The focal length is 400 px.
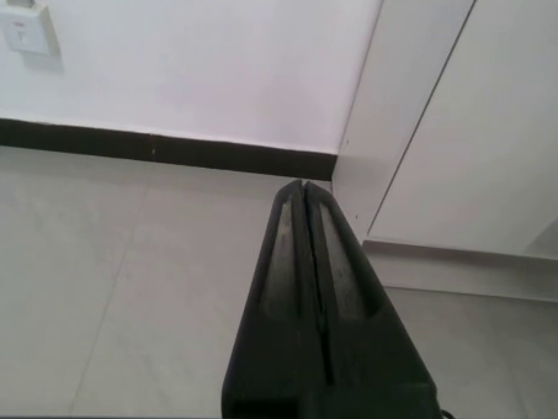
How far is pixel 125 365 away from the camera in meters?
0.602

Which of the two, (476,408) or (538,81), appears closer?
(538,81)

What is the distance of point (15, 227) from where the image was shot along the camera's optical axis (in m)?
0.724

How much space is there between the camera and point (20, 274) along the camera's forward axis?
0.670 m

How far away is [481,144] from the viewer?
50.7 cm

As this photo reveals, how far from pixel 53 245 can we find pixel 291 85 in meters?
0.528

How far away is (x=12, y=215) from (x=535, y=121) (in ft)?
2.819

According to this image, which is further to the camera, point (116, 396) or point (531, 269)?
point (531, 269)

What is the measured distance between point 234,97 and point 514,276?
0.653 metres

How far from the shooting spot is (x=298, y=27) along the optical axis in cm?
68.2

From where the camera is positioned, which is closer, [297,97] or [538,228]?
[538,228]

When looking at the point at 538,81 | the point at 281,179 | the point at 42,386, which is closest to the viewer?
the point at 538,81

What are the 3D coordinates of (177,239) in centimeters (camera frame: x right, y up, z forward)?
(-19.6, -5.8, 76.1)

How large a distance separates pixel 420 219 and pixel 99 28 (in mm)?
621

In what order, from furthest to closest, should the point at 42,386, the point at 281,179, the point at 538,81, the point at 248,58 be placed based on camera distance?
the point at 281,179 → the point at 248,58 → the point at 42,386 → the point at 538,81

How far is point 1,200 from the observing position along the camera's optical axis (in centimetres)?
75.6

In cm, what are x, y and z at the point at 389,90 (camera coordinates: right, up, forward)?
(15.7, 17.0, 57.5)

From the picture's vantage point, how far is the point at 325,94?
77.2 centimetres

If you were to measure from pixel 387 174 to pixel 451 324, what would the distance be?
1.172ft

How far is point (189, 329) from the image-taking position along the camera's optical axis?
2.149ft

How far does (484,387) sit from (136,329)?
590 mm

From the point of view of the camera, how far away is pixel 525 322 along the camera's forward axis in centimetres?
76.9

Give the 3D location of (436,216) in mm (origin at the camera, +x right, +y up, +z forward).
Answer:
(235, -10, 606)
